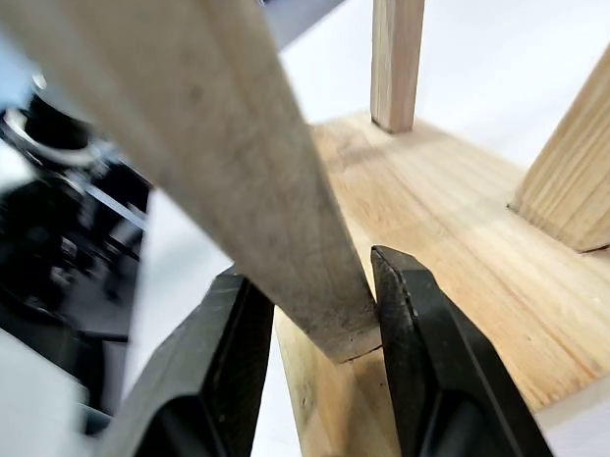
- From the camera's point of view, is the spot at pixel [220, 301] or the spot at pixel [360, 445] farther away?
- Between the spot at pixel [360, 445] and the spot at pixel [220, 301], the greater distance from the camera belongs to the spot at pixel [360, 445].
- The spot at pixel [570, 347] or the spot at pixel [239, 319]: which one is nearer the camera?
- Looking at the spot at pixel [570, 347] and the spot at pixel [239, 319], the camera sits closer to the spot at pixel [239, 319].
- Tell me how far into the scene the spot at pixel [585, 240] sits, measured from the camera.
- The z-distance from the camera to the spot at pixel [585, 240] is 114 millimeters.
